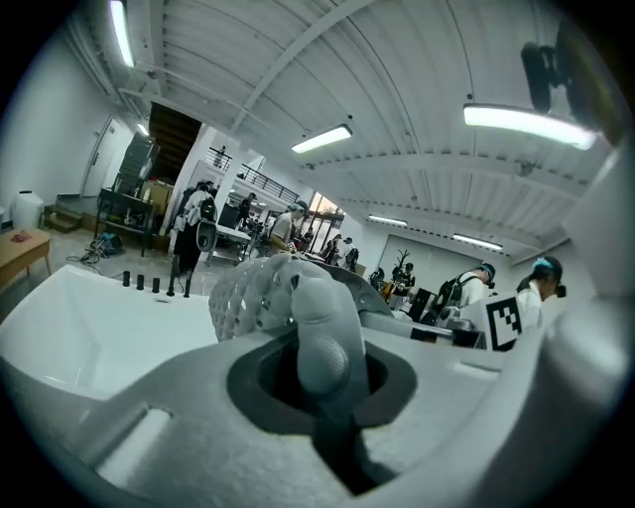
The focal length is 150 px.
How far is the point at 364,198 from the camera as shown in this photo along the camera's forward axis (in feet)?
13.68

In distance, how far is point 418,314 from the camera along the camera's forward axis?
395.2cm

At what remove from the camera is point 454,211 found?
2529 mm

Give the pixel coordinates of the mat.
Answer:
[248,296]

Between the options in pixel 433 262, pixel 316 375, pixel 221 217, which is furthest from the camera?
pixel 433 262

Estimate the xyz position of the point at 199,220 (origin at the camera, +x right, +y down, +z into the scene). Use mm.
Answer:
(-1710, -436, 1835)

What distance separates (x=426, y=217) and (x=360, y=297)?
162.81 inches

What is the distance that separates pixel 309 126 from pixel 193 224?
91.18 inches

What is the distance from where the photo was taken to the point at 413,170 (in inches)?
81.26

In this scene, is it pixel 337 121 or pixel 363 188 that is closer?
pixel 337 121

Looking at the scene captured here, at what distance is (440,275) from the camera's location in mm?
4228

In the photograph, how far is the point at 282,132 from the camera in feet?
7.61

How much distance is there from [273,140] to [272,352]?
3.62 metres

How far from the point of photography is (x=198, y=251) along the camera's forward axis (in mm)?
2012

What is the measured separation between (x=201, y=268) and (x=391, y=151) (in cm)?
373.1

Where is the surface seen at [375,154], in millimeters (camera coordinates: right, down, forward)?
(944, -1576, 2113)

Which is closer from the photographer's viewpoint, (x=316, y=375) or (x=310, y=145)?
(x=316, y=375)

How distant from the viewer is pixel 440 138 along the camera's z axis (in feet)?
4.05
